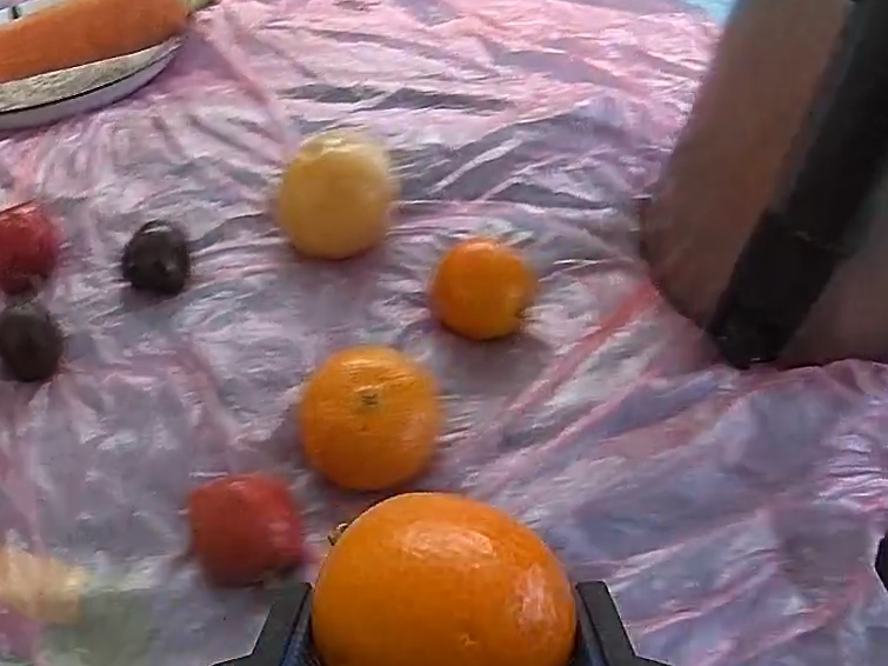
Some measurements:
- Let's figure out how wide the pale yellow fruit is.
A) 4.5 centimetres
B) 8.3 centimetres
- A
- which of the pale yellow fruit and the white oval plate located at (24, 102) does the camera see from farther away
A) the pale yellow fruit
B) the white oval plate
- B
- What's the depth to the carrot located at (122, 18)?
A) 18.6 centimetres
B) 35.7 centimetres
- B
